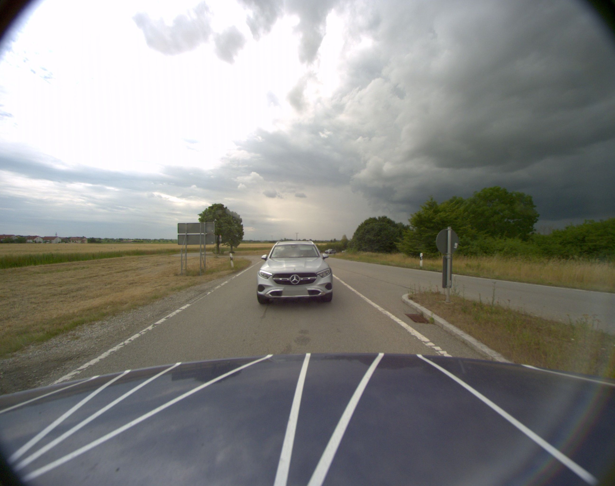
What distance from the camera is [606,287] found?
869cm

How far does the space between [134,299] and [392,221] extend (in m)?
47.9

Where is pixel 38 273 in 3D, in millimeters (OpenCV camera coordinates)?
(-16261, 1678, 12979)

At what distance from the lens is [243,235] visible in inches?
1635

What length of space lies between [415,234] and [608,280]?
1451 cm

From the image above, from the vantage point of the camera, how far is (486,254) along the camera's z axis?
18.8 meters

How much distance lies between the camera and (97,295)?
8.12 meters

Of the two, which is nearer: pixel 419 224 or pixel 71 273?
pixel 71 273

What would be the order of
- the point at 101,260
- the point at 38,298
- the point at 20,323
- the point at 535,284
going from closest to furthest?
the point at 20,323, the point at 38,298, the point at 535,284, the point at 101,260

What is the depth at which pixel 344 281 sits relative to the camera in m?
9.27

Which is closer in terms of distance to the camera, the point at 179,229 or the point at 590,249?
the point at 179,229

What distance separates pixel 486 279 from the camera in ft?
33.6

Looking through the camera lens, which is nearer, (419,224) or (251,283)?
(251,283)

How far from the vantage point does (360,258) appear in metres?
26.3

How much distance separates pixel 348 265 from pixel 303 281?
12836 millimetres

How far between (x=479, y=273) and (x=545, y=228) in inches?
2685

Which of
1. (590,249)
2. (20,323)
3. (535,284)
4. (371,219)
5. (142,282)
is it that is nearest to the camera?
(20,323)

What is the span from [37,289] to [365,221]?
160 feet

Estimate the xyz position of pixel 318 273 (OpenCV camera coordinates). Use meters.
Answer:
(0.22, 0.67, 5.11)

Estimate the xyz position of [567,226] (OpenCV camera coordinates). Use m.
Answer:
(21.08, -1.54, 17.59)

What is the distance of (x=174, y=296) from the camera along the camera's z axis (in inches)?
276

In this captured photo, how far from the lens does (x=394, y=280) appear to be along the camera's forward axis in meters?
9.71

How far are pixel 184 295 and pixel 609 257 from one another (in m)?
24.7
